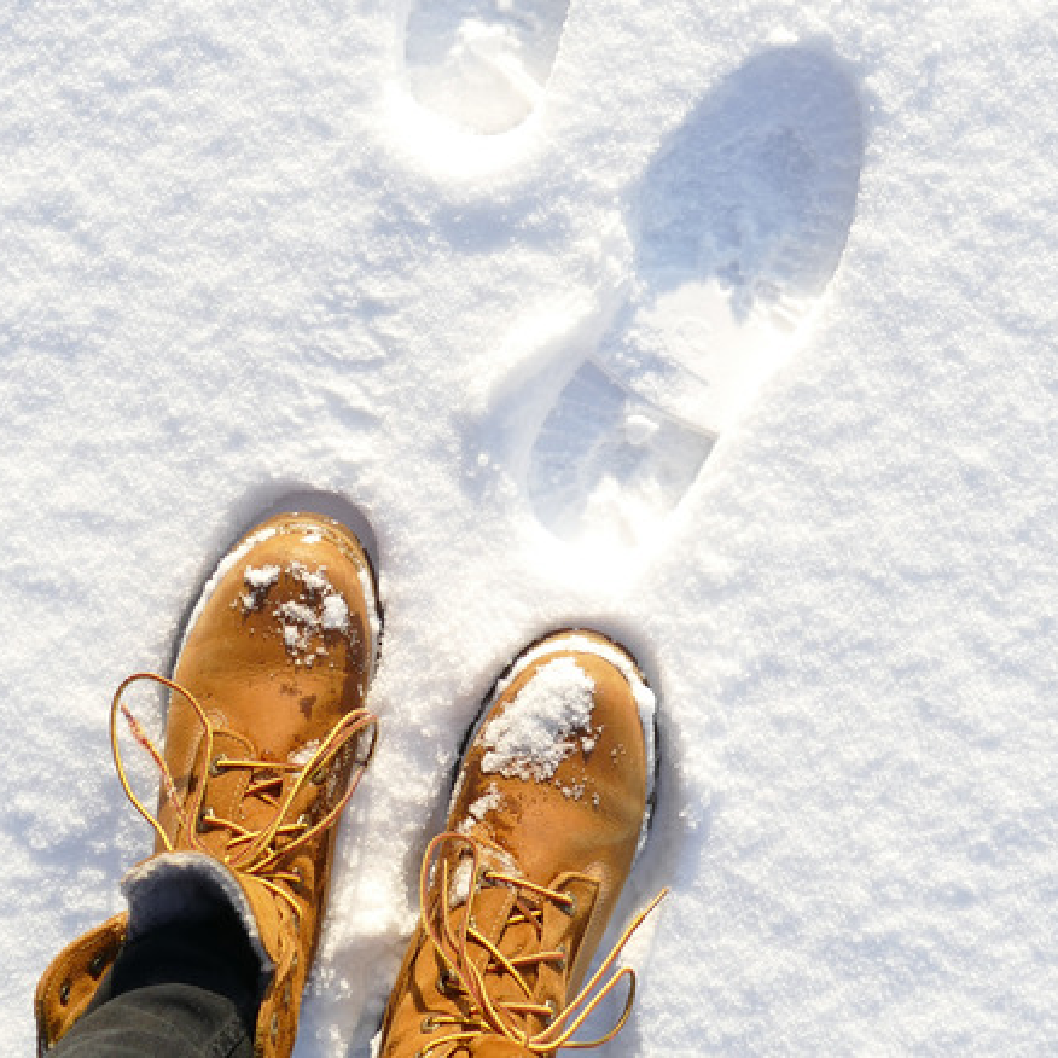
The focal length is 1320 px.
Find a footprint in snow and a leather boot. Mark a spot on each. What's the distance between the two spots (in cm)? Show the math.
Footprint in snow: at (701, 295), depth ~ 67.6 cm
Leather boot: at (252, 752), depth ~ 67.3 cm
Gap in the image plane ~ 32.8 cm
Depth gap = 67.6 - 67.3 = 0.3 cm
Straight-line distance = sqrt(gap in the image plane**2 + depth gap**2) = sqrt(32.8**2 + 0.3**2) = 32.8 cm
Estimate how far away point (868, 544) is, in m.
0.660
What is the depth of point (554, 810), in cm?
66.7
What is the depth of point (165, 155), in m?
0.670
